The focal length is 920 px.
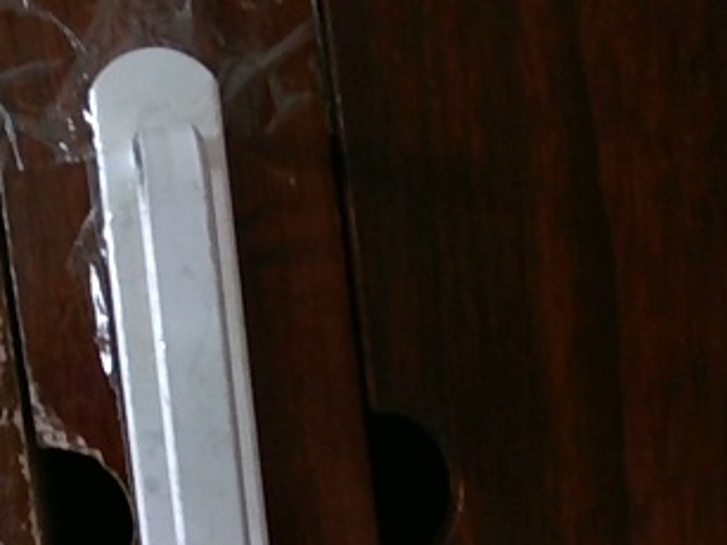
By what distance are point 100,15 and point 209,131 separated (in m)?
0.038

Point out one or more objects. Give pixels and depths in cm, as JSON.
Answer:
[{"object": "silver-white bar handle", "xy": [195, 524], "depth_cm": 20.0}]

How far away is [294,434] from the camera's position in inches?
8.68

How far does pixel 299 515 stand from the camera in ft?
0.719

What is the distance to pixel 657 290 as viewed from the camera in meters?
0.247

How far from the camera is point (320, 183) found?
0.226 m

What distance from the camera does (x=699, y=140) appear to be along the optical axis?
252mm

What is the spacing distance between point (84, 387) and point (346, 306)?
66 millimetres

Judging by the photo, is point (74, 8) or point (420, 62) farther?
point (420, 62)

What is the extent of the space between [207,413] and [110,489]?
0.036 meters

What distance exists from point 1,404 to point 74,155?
0.061m

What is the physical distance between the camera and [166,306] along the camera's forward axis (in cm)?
20.0

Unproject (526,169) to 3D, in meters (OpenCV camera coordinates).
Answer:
(0.039, -0.025, 0.240)

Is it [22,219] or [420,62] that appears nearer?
[22,219]

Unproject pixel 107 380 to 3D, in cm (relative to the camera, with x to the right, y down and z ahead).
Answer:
(-6.1, 2.5, 21.0)

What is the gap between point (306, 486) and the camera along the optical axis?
22.0 centimetres

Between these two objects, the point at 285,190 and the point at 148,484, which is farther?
the point at 285,190

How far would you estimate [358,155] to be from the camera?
0.752ft
